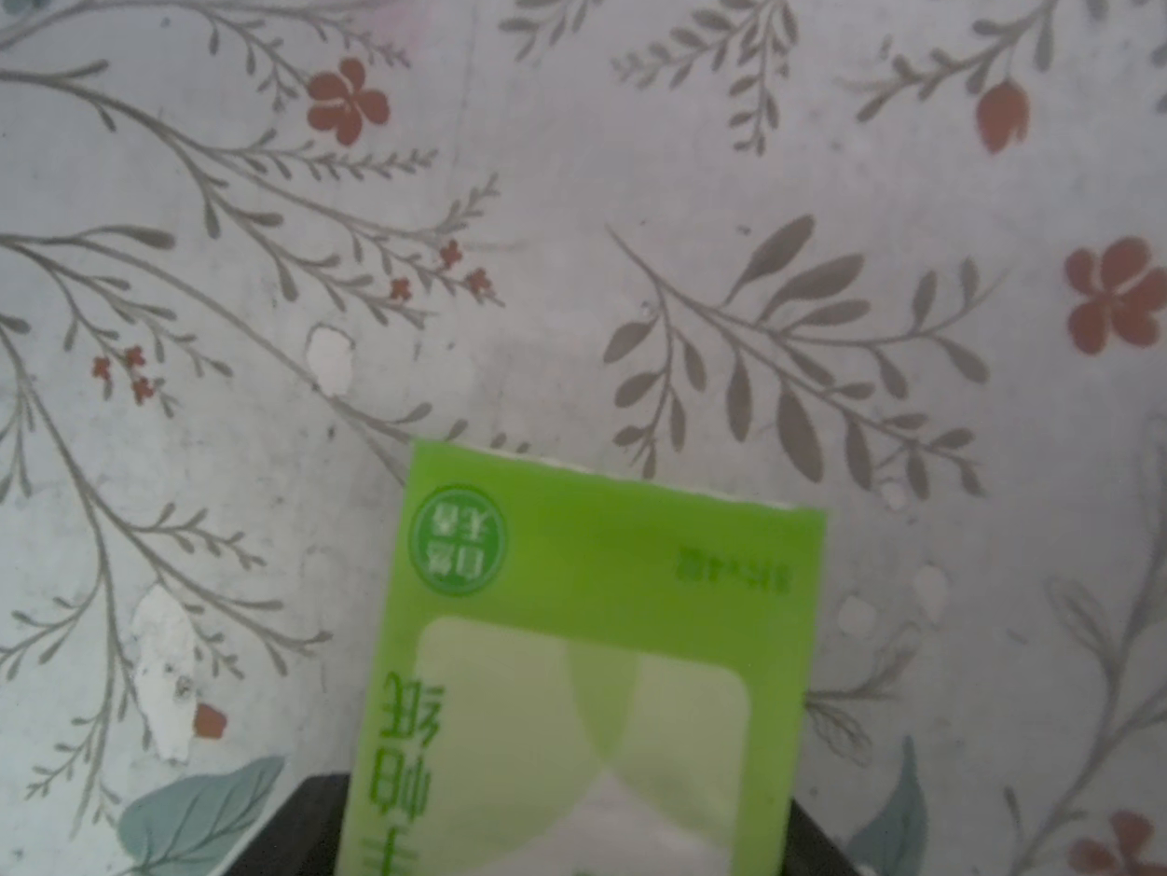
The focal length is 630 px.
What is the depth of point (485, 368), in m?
0.106
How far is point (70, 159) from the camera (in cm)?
11.6
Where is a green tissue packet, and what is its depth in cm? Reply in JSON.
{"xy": [566, 836], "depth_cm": 7.5}
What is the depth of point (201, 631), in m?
0.109
